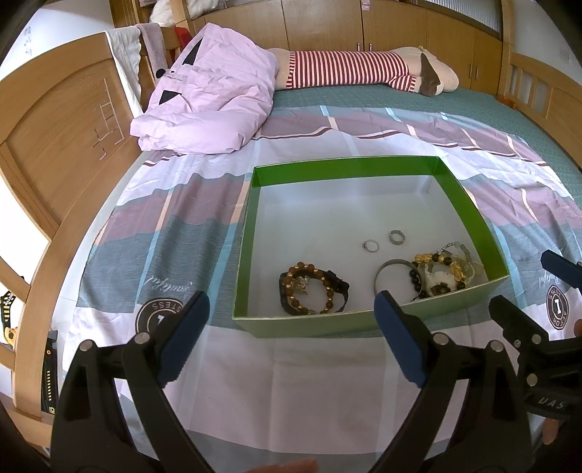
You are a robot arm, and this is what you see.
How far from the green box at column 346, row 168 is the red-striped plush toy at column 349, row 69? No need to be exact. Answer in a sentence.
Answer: The vector from the red-striped plush toy at column 349, row 69 to the green box at column 346, row 168 has a length of 73 centimetres.
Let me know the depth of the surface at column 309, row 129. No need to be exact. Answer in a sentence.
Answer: Looking through the camera, the surface at column 309, row 129 is about 49 centimetres away.
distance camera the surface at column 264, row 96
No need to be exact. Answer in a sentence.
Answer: The z-distance from the camera to the surface at column 264, row 96 is 54 centimetres.
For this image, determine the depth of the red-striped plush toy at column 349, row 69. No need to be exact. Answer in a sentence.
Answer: The camera sees the red-striped plush toy at column 349, row 69 at a depth of 71 centimetres.
